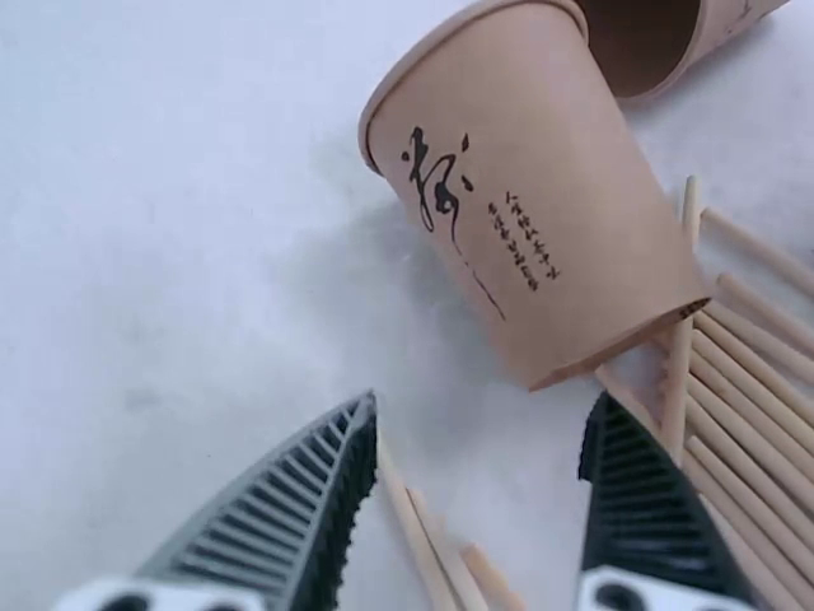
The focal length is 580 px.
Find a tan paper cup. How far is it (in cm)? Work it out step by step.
Location: (496, 133)
Opposite edges: (434, 244), (628, 133)
Size in pixels = √((628 - 434)² + (244 - 133)²) = 224 px
Physical size ≈ 5.2 cm
Distance = focal length · physical size / size in pixels = 580 · 5.2 / 224 = 13.5 cm
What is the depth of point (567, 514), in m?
0.15
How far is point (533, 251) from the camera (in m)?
0.12
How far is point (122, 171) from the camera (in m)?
0.21
